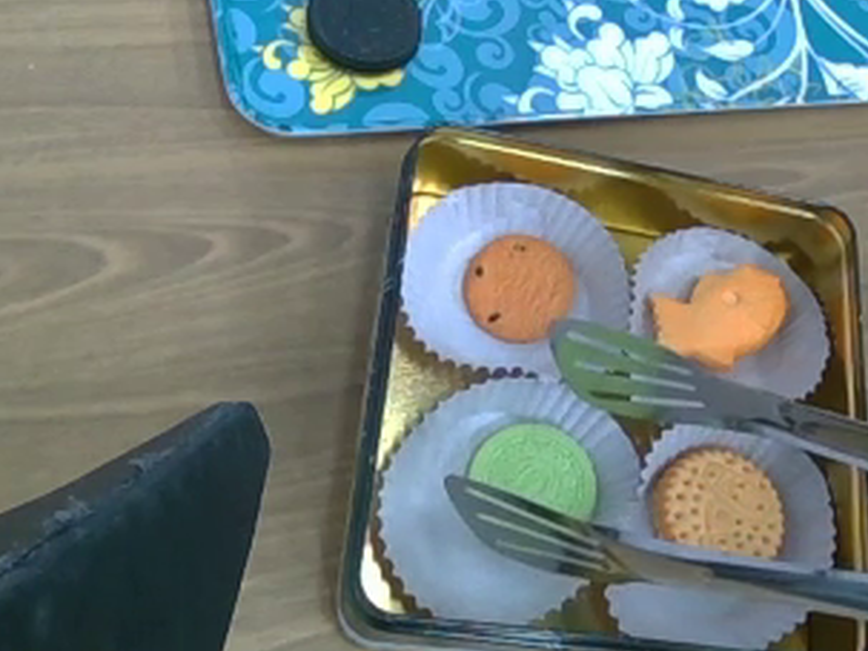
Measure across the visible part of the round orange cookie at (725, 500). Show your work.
True size ≈ 4.9 cm
Edges: (655, 486), (784, 512)
Size in pixels = √((784 − 655)² + (512 − 486)²) = 132 px
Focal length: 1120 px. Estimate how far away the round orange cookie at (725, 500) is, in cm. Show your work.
Distance = focal length × true size ÷ size in pixels = 1120 × 4.9 ÷ 132 = 41.6 cm
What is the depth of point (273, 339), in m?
0.39
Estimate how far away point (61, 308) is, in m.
0.37
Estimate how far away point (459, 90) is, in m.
0.45
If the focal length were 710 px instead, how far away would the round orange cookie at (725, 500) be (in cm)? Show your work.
Distance = focal length × true size ÷ size in pixels = 710 × 4.9 ÷ 132 = 26.4 cm
